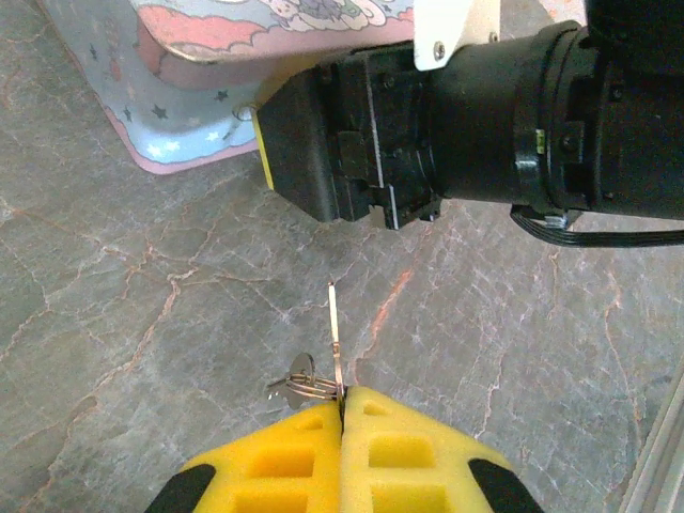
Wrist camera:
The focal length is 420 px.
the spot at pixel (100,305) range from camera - 16.5 centimetres
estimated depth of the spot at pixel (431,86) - 14.3 centimetres
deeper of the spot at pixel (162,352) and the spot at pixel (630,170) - The spot at pixel (162,352)
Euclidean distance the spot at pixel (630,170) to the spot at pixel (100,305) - 18.3 centimetres
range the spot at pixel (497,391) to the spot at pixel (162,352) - 18.9 centimetres
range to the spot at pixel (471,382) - 24.3 centimetres
